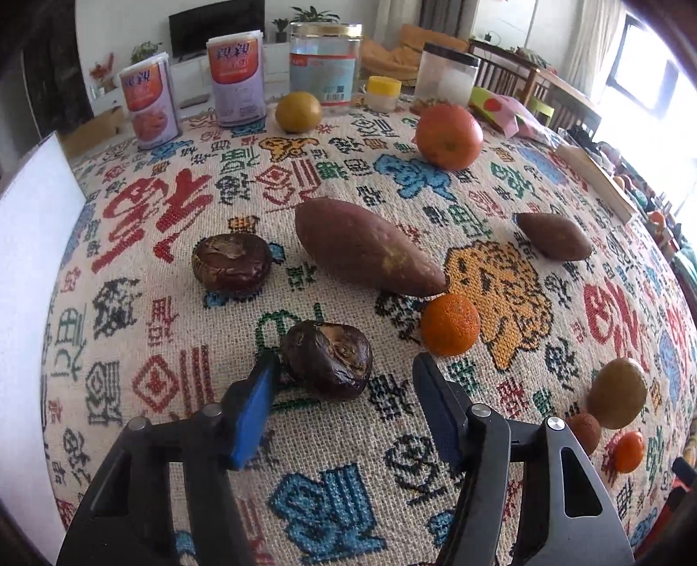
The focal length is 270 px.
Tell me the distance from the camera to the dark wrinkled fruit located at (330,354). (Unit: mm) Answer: Approximately 107 mm
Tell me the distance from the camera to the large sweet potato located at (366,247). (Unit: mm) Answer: Approximately 135 mm
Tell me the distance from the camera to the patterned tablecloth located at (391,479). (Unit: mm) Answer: Approximately 101 mm
